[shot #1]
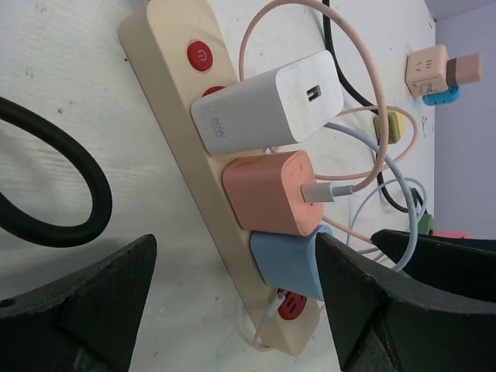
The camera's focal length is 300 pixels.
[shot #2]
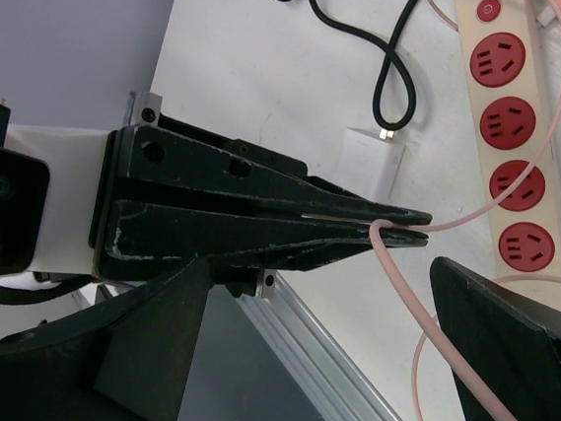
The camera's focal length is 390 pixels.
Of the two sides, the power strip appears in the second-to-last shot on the left.
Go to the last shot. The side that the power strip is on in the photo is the right.
